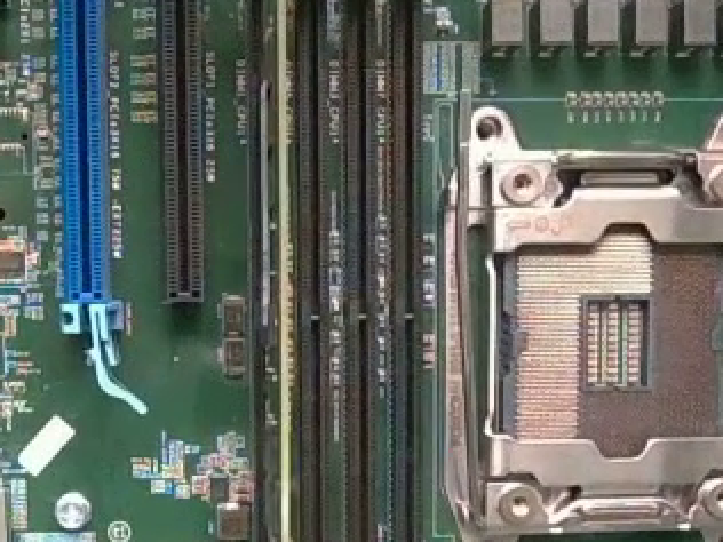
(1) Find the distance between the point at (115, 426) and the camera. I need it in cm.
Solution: 19.3
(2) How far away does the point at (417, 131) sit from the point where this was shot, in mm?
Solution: 204
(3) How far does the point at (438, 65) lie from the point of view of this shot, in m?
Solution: 0.208
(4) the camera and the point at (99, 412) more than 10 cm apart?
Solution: yes
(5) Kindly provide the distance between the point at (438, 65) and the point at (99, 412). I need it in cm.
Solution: 10.7
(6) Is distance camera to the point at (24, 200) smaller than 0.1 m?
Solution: no
